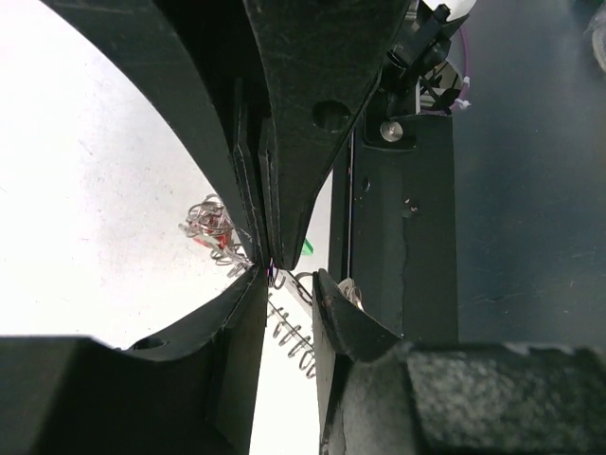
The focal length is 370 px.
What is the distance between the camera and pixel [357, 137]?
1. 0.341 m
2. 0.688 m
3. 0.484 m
3
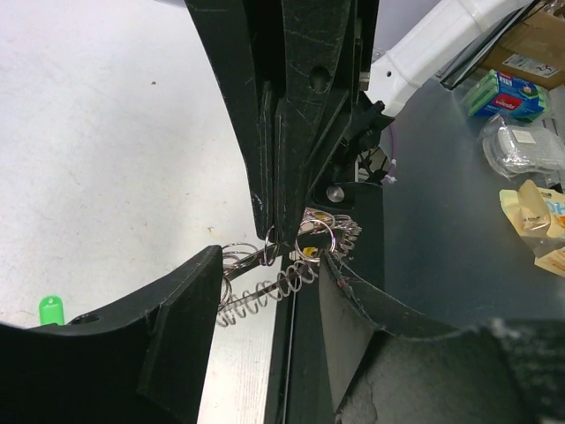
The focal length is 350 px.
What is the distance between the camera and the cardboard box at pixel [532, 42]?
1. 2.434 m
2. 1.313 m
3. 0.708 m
3
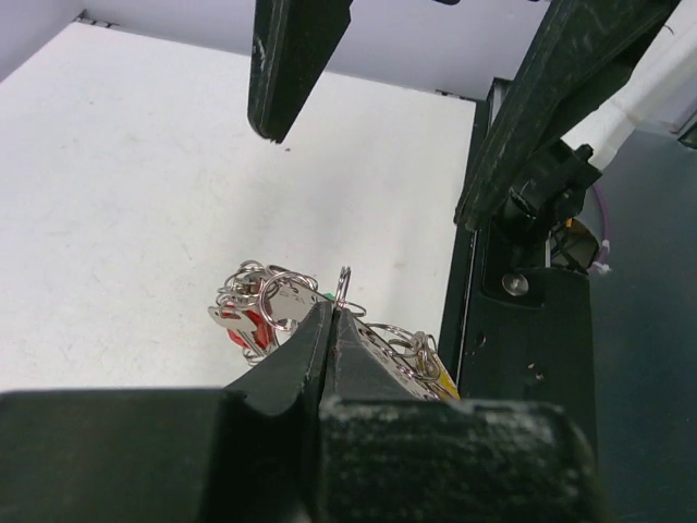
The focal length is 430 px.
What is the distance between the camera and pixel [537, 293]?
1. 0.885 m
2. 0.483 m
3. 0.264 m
2
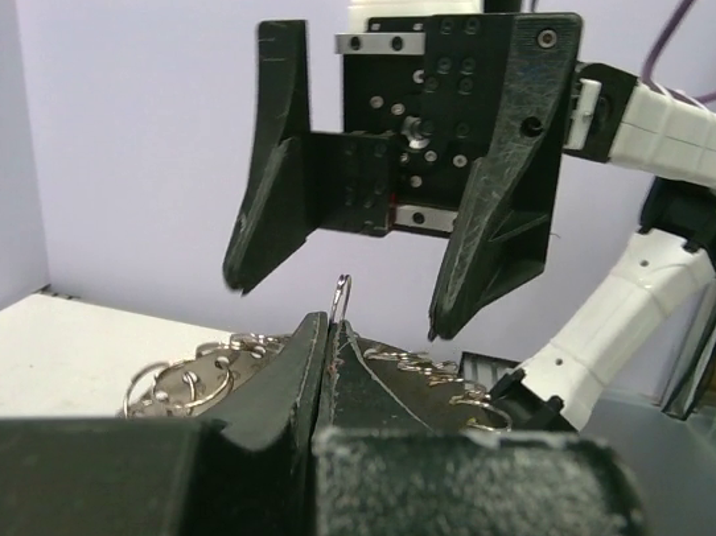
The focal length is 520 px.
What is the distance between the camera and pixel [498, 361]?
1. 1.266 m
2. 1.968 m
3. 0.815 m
3
